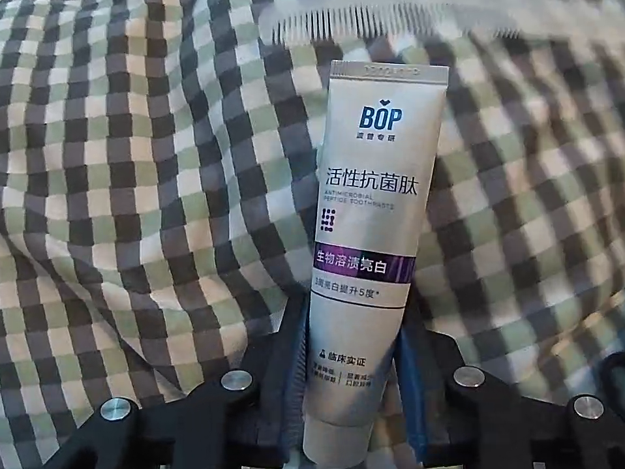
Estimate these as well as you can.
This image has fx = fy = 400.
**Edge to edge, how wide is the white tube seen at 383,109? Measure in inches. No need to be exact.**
I'd say 1 in.

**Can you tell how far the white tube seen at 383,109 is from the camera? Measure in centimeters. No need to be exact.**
That's 9 cm.

